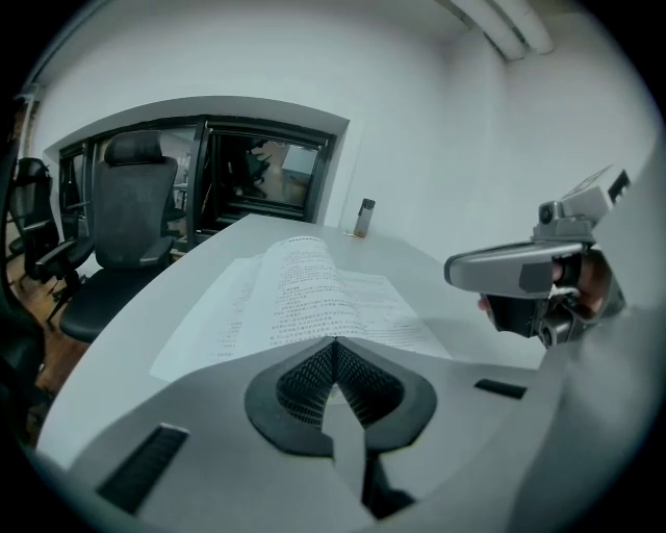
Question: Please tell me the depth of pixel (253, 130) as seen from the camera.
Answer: 777 millimetres

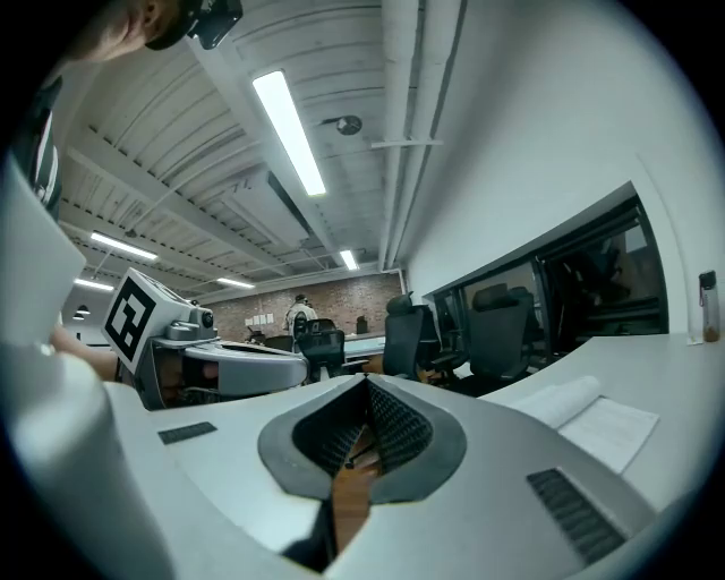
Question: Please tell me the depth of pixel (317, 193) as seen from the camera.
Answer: 1526 millimetres

